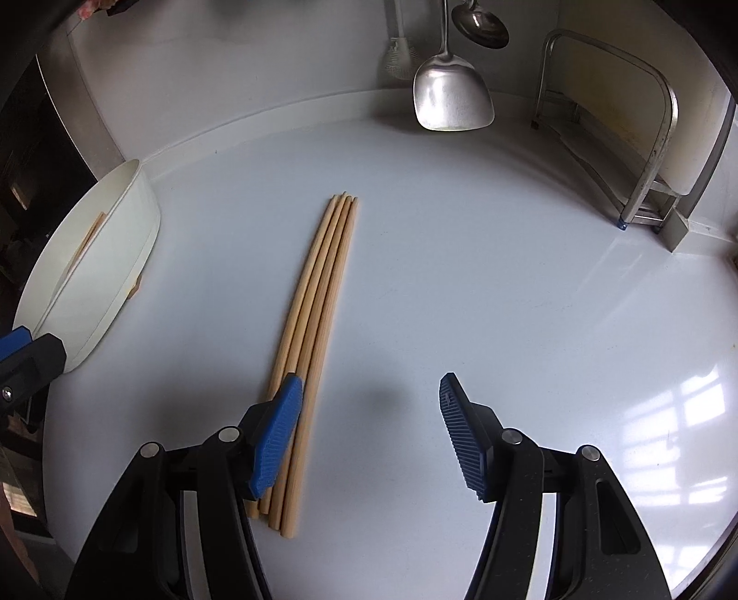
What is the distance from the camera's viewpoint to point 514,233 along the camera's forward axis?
0.19 m

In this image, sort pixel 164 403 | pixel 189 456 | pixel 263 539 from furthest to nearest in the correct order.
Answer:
pixel 164 403 > pixel 263 539 > pixel 189 456

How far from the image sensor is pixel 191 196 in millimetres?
276

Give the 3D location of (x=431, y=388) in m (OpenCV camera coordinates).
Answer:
(0.032, 0.039, 0.142)

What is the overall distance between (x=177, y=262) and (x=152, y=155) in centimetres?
30.8

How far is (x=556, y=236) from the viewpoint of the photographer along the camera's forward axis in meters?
0.18

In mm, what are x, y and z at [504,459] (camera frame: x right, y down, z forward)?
(39, 42, 67)

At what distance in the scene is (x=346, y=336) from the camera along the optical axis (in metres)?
0.16

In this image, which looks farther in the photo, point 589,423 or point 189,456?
point 589,423

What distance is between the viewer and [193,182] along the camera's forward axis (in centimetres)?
29.6

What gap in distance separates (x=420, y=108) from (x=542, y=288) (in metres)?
0.23

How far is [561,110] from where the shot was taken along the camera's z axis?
25.4 centimetres

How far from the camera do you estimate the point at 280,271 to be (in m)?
0.19

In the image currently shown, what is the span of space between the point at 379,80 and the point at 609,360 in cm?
39.5

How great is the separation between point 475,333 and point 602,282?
12.0 cm

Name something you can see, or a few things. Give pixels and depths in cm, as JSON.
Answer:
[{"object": "white tabletop", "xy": [507, 276], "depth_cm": 17.1}]

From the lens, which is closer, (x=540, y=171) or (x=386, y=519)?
(x=386, y=519)

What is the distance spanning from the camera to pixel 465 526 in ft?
0.34
